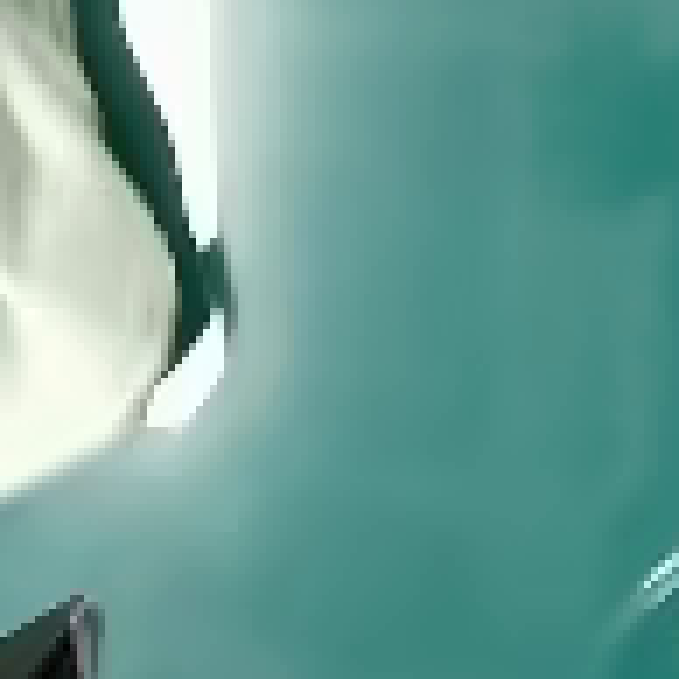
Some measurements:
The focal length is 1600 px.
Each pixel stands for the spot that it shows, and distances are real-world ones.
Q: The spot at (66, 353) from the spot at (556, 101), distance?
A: 9.9 centimeters
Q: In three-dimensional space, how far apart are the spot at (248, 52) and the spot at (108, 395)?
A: 6.9 centimeters
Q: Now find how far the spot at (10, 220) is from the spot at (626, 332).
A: 11.5 centimeters
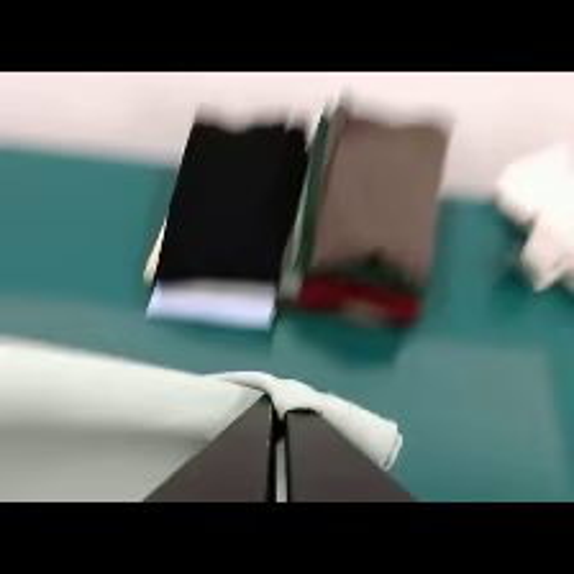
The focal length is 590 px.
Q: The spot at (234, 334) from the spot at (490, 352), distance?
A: 36.6 centimeters
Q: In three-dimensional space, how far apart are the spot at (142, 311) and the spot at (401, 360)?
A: 38.1 centimeters
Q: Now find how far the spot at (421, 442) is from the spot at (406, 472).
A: 4.9 centimeters
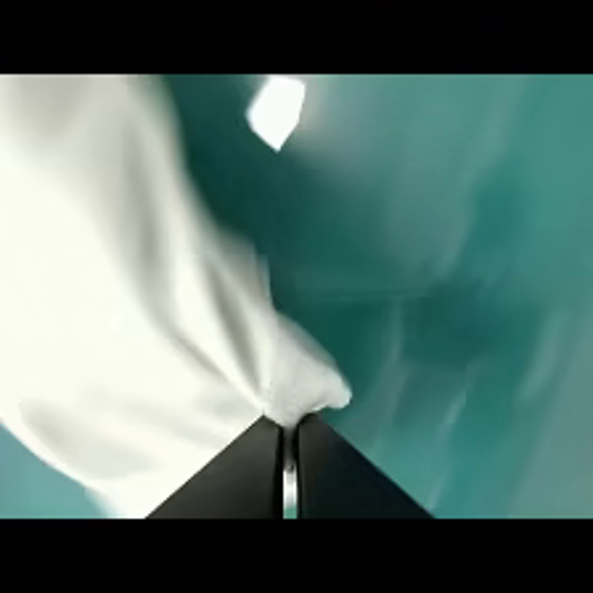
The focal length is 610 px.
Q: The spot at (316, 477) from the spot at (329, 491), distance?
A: 0.6 centimeters
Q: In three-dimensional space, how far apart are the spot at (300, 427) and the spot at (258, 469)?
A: 2.7 centimeters
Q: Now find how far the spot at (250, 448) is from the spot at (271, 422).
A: 1.8 centimeters
